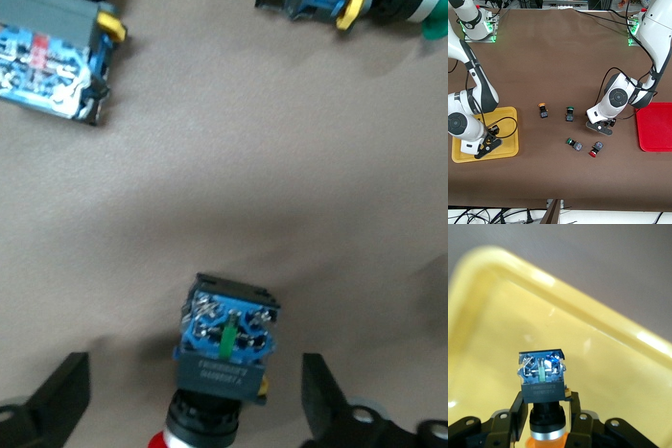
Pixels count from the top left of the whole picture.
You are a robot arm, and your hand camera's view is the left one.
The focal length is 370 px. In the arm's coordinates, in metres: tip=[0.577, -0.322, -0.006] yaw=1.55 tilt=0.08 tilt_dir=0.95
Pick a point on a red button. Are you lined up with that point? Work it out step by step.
Red button: pixel (222, 363)
Where the gripper would land: (196, 362)
Offset right in the image ≈ 0.010 m
Offset up in the image ≈ 0.012 m
Image right, in the arm's axes = (cos(yaw), sin(yaw)) = (cos(1.55), sin(1.55)) = (0.021, 1.000)
Image up, in the arm's axes = (-sin(yaw), cos(yaw)) = (-1.000, 0.021)
Move = offset right × image right + offset up × image up = 0.010 × (0.021, 1.000) + 0.012 × (-1.000, 0.021) = (-0.012, 0.010) m
Target = tip + move = (0.577, -0.322) + (-0.012, 0.010) = (0.565, -0.312) m
Length of the move = √((-0.012)² + 0.010²) = 0.016 m
Lined up (within 0.02 m)? 0.016 < 0.02, so yes
